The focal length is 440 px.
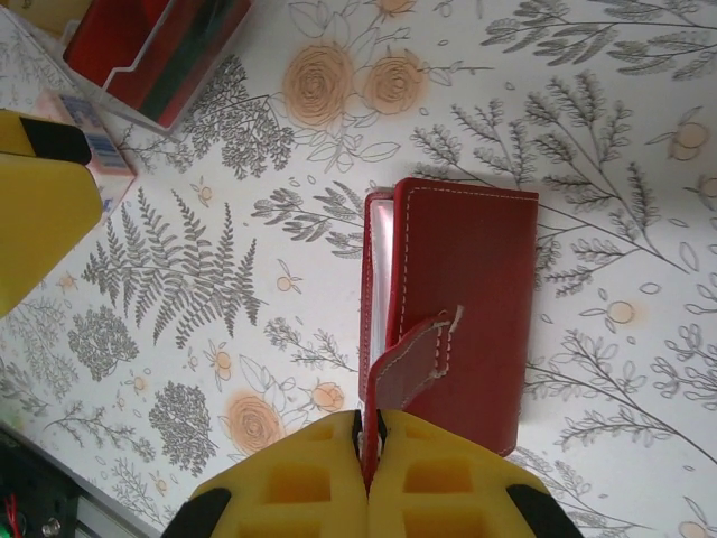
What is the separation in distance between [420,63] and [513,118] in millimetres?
49

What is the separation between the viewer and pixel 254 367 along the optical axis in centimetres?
25.4

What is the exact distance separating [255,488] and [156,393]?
0.266m

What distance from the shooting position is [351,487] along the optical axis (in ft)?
0.205

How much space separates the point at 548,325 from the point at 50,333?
35.6 cm

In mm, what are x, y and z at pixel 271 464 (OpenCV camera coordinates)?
(-14, 31, 69)

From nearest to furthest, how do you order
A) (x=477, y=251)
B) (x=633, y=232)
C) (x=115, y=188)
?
(x=477, y=251), (x=633, y=232), (x=115, y=188)

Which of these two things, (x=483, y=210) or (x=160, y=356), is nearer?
(x=483, y=210)

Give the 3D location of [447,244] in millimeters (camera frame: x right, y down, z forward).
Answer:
(26, -7, 134)

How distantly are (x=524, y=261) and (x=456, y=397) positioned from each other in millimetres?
56

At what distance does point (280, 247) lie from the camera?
23.8 cm

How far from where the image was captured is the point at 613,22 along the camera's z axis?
6.46 inches

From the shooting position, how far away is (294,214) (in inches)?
9.14

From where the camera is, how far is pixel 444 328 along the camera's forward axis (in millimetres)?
137

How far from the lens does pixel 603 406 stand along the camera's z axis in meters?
0.178

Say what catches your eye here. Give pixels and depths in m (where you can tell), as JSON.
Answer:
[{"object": "holder", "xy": [465, 303], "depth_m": 0.142}, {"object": "small blue-and-red card", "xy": [90, 135]}]

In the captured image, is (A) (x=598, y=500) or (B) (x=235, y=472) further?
(A) (x=598, y=500)

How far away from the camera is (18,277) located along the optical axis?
0.098m
